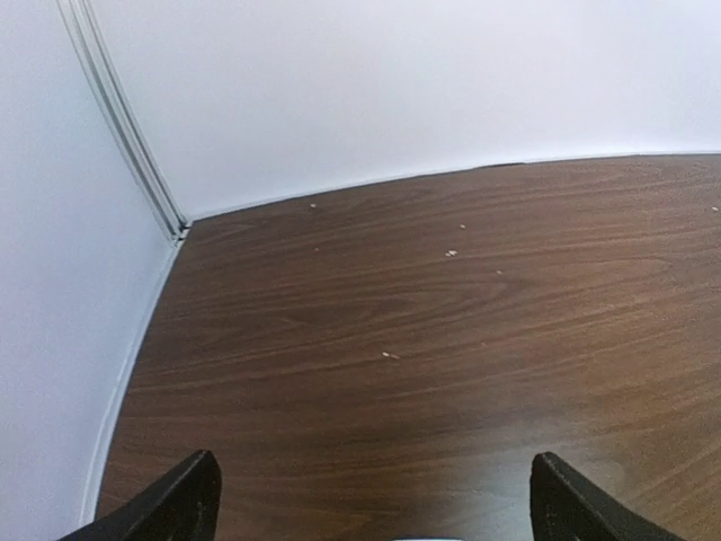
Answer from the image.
the point at (607, 62) observed depth	423 mm.
viewer distance to the point at (314, 523)	227 mm.
camera range to the point at (305, 283)	404 mm.
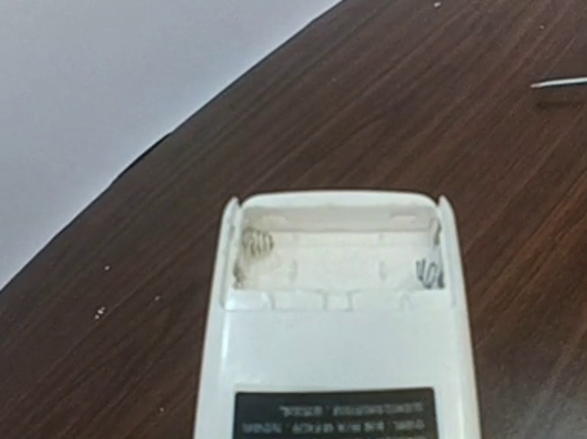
the point at (305, 316) observed depth	101 mm.
viewer distance to the point at (76, 102)	488 mm.
camera range to the point at (62, 267)	439 mm.
